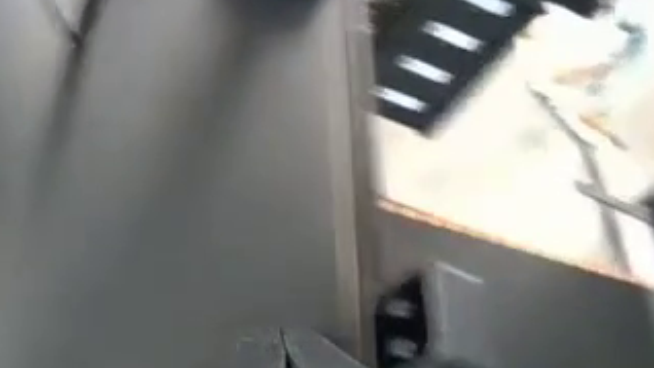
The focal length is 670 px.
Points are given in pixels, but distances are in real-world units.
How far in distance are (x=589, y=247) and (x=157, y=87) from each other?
1.920 meters

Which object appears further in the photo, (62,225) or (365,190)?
(365,190)

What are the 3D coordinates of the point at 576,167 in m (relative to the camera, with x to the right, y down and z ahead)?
(0.793, -0.046, 2.310)

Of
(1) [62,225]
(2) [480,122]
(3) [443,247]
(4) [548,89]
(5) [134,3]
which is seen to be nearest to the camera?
(1) [62,225]

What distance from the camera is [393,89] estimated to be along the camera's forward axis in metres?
0.706

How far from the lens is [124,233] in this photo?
265 mm

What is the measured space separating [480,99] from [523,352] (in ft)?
3.088

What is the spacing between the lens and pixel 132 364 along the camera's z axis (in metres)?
0.232

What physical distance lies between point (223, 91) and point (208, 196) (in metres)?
0.073

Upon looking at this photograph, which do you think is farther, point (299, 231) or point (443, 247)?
point (443, 247)

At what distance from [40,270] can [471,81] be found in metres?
0.543

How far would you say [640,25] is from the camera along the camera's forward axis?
2.386 meters

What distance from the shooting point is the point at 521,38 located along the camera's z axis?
2.197ft

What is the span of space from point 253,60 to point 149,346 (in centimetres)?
19.2

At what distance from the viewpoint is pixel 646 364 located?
180.5cm

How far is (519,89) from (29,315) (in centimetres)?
238.4

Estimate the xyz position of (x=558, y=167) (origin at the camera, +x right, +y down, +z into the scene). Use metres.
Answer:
(0.717, -0.045, 2.249)

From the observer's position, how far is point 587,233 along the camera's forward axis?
2.085 metres

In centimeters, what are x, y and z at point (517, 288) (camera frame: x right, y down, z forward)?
(46.5, 26.6, 173.3)

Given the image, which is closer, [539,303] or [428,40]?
[428,40]

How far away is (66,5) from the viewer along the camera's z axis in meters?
0.330

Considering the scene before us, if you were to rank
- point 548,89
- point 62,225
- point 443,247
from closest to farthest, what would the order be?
point 62,225, point 443,247, point 548,89

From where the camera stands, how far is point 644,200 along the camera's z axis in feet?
7.447
